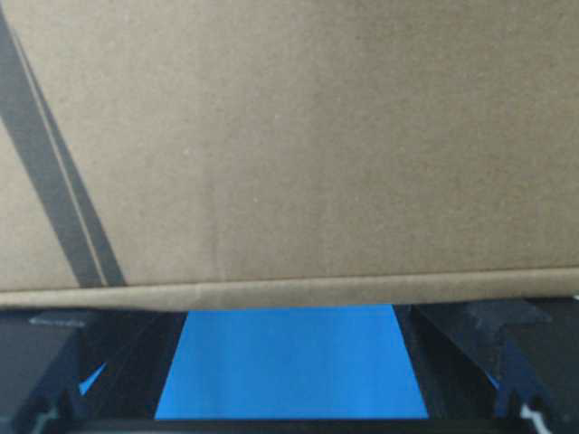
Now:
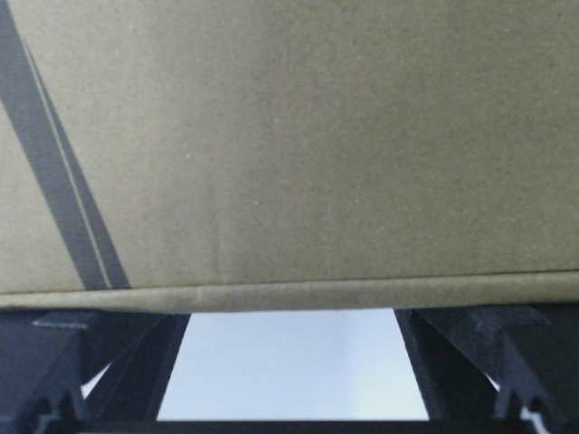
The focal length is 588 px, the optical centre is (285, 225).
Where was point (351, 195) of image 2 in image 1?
moved
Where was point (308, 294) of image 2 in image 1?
moved
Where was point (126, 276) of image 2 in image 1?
moved
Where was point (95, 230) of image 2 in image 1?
moved
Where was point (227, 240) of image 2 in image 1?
moved
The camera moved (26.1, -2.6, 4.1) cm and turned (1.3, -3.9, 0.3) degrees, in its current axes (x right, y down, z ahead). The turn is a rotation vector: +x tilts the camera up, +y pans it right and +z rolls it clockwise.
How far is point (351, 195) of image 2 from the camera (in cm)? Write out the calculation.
In image 1: it moved, so can't triangulate
Depth by eye: about 9.0 cm
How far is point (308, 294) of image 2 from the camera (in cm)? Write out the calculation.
In image 1: it moved, so can't triangulate
Depth by eye: about 9.6 cm
